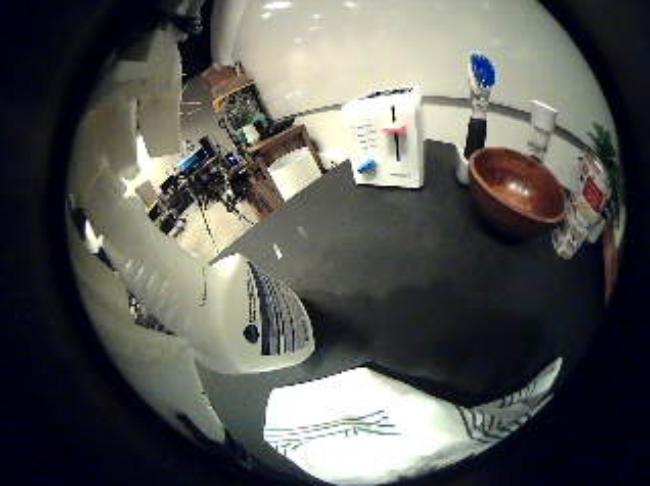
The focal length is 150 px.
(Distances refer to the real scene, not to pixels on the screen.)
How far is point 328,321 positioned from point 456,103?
60.4 centimetres

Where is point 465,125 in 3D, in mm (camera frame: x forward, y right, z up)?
(238, 405, 319)

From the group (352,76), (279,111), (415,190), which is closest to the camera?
(415,190)

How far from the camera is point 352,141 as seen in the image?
0.253 metres

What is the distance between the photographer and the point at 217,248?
1.839m

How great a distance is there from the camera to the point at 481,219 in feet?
0.584

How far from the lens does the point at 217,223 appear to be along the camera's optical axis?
227.3 centimetres

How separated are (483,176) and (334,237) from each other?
0.303 meters

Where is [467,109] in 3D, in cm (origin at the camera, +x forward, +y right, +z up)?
(19.6, 38.9, 34.6)

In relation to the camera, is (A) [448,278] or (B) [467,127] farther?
(B) [467,127]

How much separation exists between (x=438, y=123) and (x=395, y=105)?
323 millimetres

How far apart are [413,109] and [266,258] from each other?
383 mm

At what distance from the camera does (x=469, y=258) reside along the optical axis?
165mm

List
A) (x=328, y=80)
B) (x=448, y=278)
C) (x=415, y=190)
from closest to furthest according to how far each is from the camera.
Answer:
(x=448, y=278), (x=415, y=190), (x=328, y=80)

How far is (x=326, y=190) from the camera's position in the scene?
38.2 cm

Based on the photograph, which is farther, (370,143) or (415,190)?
(415,190)

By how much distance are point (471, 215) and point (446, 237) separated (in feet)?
0.238

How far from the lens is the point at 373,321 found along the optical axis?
0.184m

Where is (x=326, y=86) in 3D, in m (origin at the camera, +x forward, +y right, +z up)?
(0.516, -0.025, 0.767)

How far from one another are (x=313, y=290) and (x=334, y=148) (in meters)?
0.934

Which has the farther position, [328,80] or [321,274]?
[328,80]

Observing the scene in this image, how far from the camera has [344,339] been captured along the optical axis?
0.607ft

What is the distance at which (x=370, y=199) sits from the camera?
305mm
